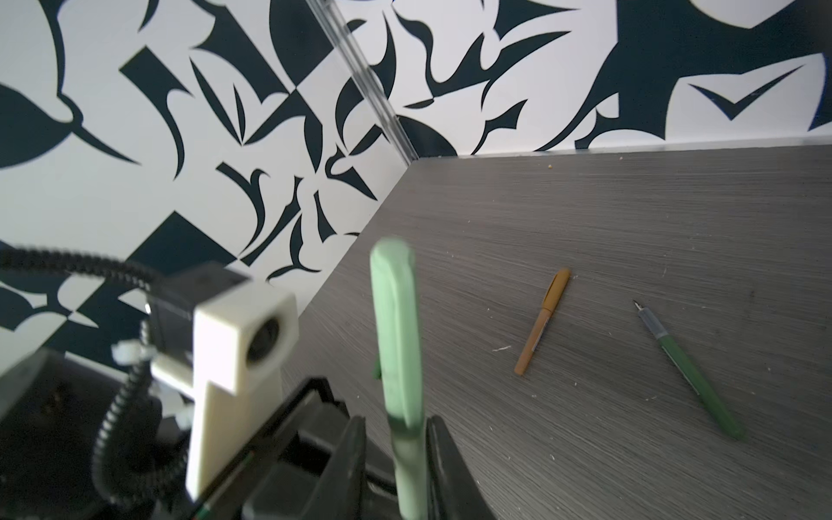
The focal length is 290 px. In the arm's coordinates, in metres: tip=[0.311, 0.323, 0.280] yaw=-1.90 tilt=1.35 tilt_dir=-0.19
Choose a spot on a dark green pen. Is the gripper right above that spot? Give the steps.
Dark green pen: at (689, 368)
Where the gripper would land: (394, 429)
Error right in the image ≈ 0.147 m
Error up in the image ≈ 0.092 m
Image right, in the arm's axes = (cos(yaw), sin(yaw)) = (cos(-1.90), sin(-1.90)) = (-0.323, -0.946)
Image up, in the arm's axes = (-sin(yaw), cos(yaw)) = (0.946, -0.323)
Move = error right · image right + error up · image up = 0.147 · (-0.323, -0.946) + 0.092 · (0.946, -0.323) = (0.040, -0.169) m
Target = tip + move = (0.311, 0.323) + (0.040, -0.169) = (0.351, 0.154) m
Distance to move = √(0.040² + (-0.169)²) = 0.174 m
Lined up (within 0.02 m)? 0.174 ≥ 0.02, so no
